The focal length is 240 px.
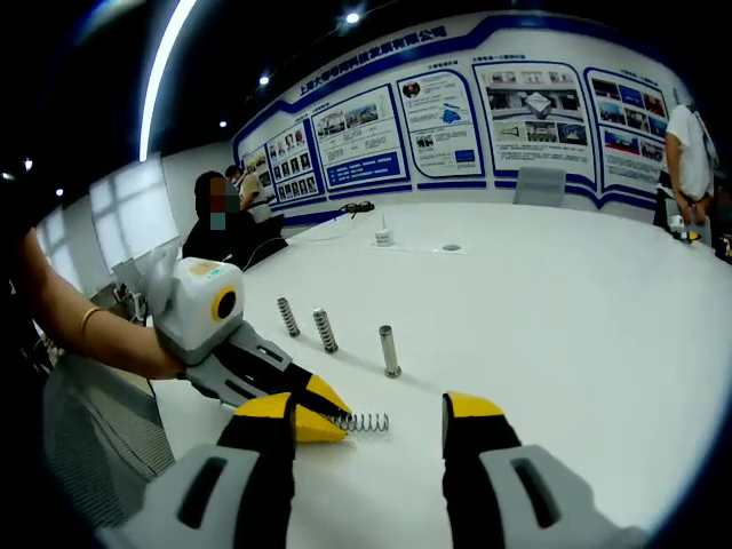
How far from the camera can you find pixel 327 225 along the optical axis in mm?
1021

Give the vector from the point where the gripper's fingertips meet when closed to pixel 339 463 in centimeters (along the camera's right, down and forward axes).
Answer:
(-2.9, 8.2, 2.4)

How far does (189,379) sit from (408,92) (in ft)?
8.316

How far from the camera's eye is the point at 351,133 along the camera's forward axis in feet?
7.642

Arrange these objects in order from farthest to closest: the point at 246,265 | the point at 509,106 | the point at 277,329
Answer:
the point at 509,106 > the point at 246,265 > the point at 277,329

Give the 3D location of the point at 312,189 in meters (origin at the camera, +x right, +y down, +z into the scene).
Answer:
(-0.797, -1.295, 3.094)

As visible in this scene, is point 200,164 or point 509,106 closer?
point 509,106

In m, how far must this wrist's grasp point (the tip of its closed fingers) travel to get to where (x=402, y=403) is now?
0.090

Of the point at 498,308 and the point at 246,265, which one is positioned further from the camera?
the point at 246,265

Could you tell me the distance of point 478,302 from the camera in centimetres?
31.2

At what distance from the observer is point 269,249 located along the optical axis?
786mm

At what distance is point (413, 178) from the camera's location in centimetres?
224.2

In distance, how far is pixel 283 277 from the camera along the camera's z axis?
553 mm

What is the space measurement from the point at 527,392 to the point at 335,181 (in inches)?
119.44

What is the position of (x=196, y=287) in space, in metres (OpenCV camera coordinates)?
(-0.112, 0.003, 0.125)

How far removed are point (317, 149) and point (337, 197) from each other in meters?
0.712

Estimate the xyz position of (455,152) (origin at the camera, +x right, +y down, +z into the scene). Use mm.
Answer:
(773, -1177, 1851)

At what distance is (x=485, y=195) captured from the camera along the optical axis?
1.898 metres

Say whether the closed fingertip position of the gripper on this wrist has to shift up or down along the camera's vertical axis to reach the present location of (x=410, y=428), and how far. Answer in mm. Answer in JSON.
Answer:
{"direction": "down", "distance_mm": 59}

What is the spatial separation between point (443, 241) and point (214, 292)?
51.8 centimetres

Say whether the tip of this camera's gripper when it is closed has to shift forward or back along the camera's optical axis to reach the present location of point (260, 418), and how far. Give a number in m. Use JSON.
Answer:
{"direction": "back", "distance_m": 0.053}

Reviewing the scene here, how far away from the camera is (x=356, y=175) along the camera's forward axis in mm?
2600

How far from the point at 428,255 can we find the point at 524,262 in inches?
8.01

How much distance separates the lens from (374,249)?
59.8cm

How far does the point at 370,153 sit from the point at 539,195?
1.777m

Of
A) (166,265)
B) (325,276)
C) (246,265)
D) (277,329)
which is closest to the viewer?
(166,265)

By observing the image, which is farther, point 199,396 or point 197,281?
point 199,396
